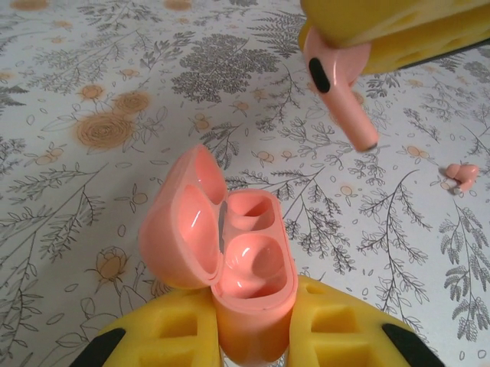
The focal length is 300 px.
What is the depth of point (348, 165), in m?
0.245
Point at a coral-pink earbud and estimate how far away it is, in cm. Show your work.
Location: (465, 173)
Edge pixels: (459, 164), (469, 188)
Apparent size = √((469 − 459)² + (188 − 164)²) = 26 px
Physical size ≈ 2.0 cm
Depth = focal length × physical size / apparent size = 300 × 2.0 / 26 = 23.1 cm
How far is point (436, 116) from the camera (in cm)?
31.4
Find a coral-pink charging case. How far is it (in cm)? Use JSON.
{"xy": [247, 267], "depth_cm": 8.1}
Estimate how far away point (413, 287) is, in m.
0.180
